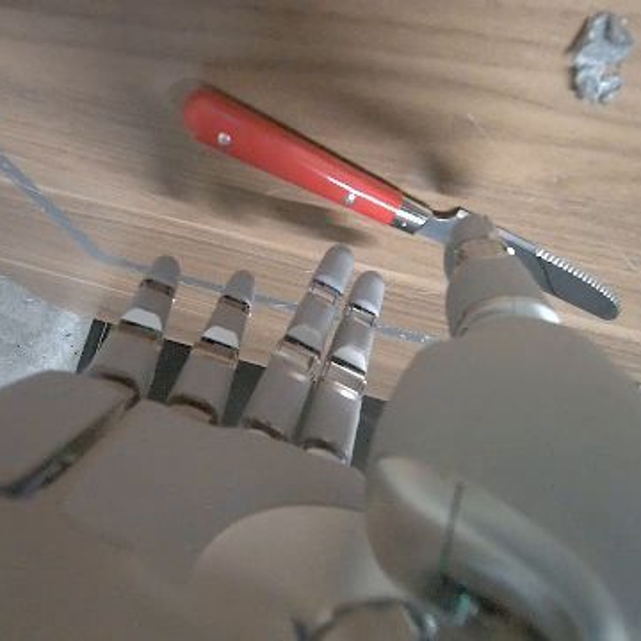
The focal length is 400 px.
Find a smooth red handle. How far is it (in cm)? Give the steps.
Pixel: (228, 125)
Edges: (184, 104), (397, 210)
Size in pixels = sqrt((397 - 184)**2 + (210 - 104)**2) = 238 px
Real size ~ 8.7 cm
Distance from the camera = focal length * real size / size in pixels = 400 * 8.7 / 238 = 14.6 cm
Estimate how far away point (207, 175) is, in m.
0.187
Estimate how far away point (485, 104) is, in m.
0.116
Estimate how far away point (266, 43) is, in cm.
11.8
